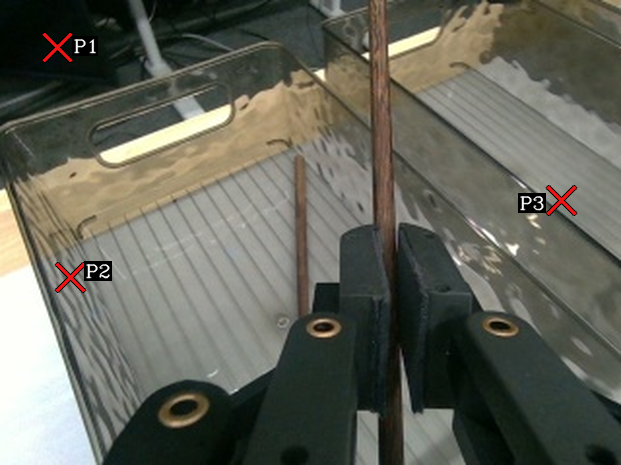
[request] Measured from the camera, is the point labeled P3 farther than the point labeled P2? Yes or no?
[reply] Yes
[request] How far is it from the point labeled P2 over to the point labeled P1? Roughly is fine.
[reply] Roughly 132 cm
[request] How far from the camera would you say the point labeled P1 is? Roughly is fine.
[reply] Roughly 124 cm
